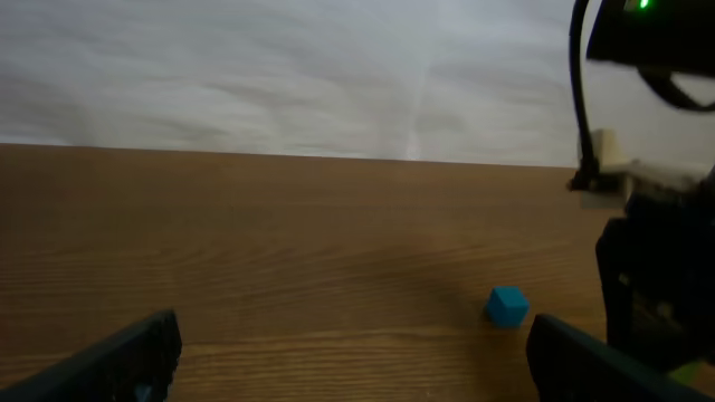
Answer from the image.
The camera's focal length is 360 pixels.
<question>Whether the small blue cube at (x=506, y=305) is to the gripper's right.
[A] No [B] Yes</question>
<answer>B</answer>
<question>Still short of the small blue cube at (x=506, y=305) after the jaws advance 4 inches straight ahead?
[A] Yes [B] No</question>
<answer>A</answer>
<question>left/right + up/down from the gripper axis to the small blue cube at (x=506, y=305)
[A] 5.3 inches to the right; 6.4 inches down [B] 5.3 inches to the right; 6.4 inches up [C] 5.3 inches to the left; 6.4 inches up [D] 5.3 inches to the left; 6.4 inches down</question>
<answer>A</answer>
